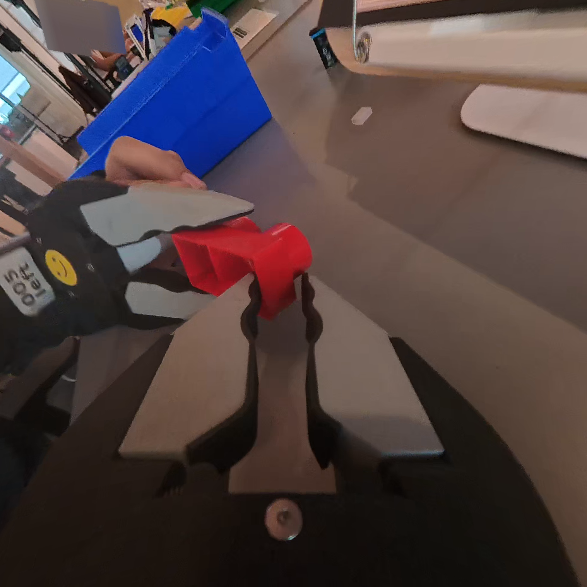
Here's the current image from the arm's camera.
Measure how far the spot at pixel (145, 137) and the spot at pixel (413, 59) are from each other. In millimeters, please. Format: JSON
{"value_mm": 324}
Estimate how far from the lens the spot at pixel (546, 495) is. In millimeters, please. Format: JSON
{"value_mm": 115}
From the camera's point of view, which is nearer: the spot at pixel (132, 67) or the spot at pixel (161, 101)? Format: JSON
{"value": "spot at pixel (161, 101)"}
